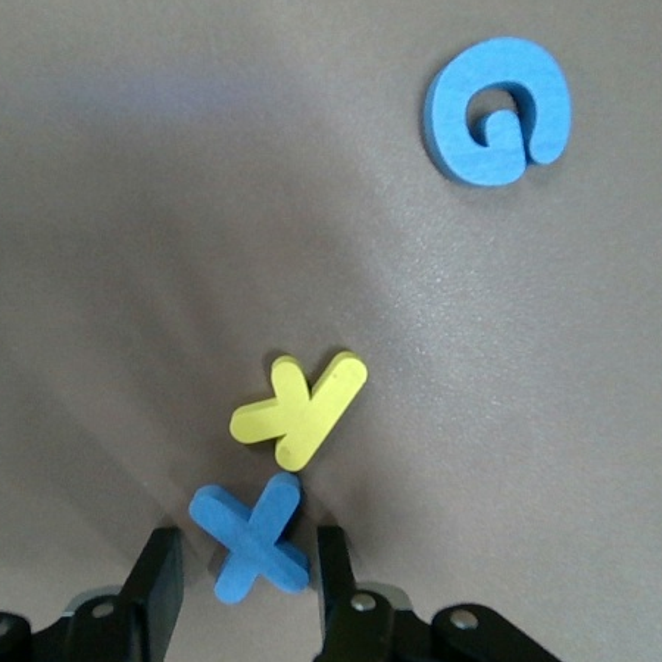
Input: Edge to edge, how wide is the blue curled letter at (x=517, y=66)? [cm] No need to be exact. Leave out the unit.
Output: 3
